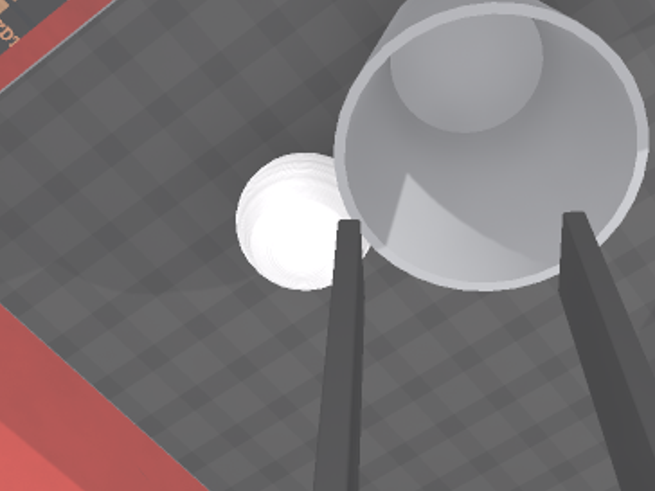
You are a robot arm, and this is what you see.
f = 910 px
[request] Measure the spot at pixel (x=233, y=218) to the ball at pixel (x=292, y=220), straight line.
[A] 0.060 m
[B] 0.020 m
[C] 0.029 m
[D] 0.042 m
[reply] [A]
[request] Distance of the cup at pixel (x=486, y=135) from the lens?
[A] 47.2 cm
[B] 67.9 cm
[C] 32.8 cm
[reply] [C]
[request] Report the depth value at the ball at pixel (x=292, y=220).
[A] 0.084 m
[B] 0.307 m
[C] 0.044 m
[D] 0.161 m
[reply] [B]
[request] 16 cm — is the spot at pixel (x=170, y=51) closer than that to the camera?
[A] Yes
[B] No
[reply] [B]
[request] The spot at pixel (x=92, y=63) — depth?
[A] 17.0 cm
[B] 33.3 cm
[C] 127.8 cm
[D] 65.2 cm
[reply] [B]
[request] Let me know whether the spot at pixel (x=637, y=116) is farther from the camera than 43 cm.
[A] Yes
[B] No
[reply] [B]
